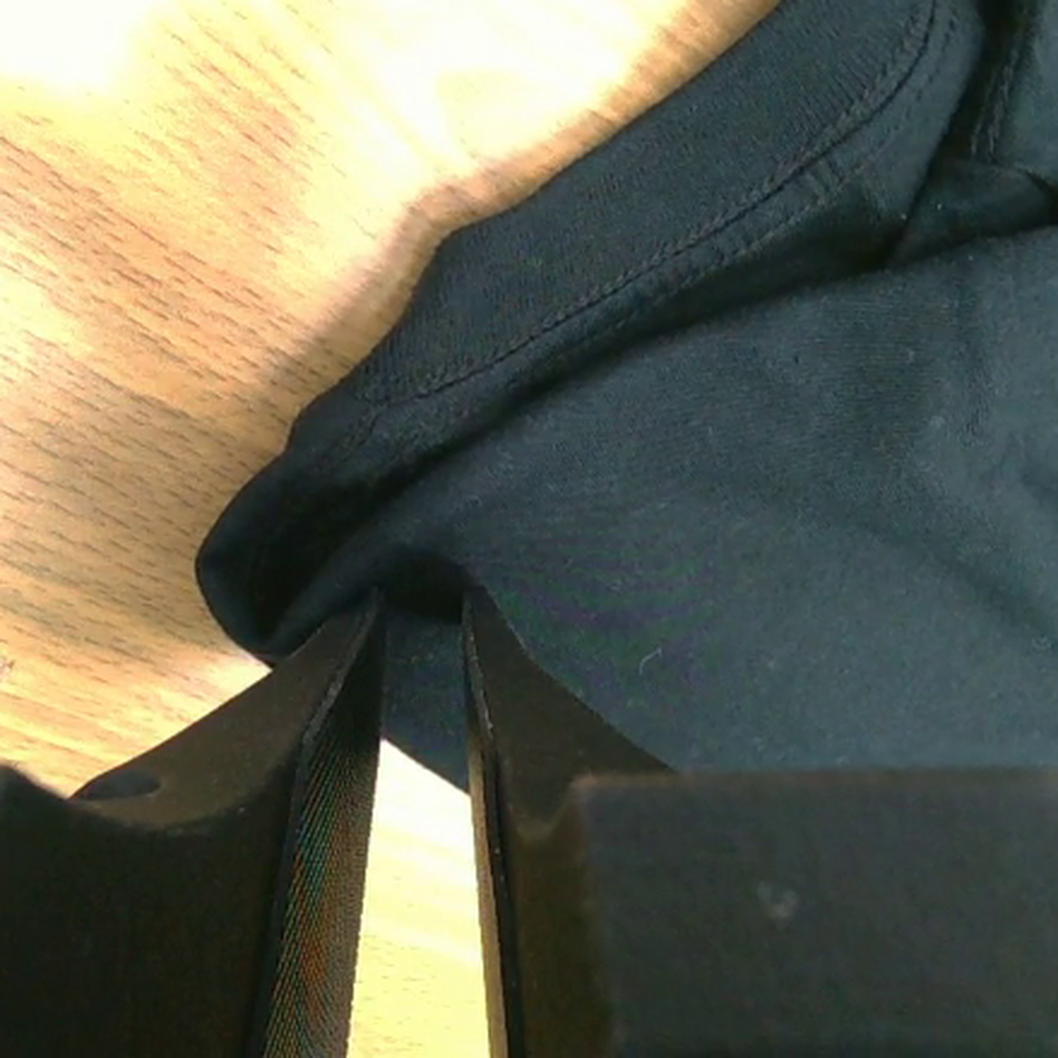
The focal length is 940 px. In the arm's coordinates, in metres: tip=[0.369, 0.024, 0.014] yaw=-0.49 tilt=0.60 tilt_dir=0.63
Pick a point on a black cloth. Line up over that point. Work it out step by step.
Black cloth: pixel (811, 419)
Going straight down, the gripper lands at: (412, 584)
Gap right in the picture ~ 0.072 m
Gap up in the picture ~ 0.022 m
Picture right, in the arm's axes = (cos(yaw), sin(yaw)) = (cos(-0.49), sin(-0.49)) = (0.882, -0.471)
Picture up, in the arm's axes = (-sin(yaw), cos(yaw)) = (0.471, 0.882)
Move = gap right * picture right + gap up * picture up = 0.072 * (0.882, -0.471) + 0.022 * (0.471, 0.882) = (0.074, -0.015) m
New position = tip + move = (0.369, 0.024) + (0.074, -0.015) = (0.443, 0.009) m
Length of the move = sqrt(0.074**2 + (-0.015)**2) = 0.076 m
Lined up before moving (within 0.02 m)? 0.076 >= 0.02, so no
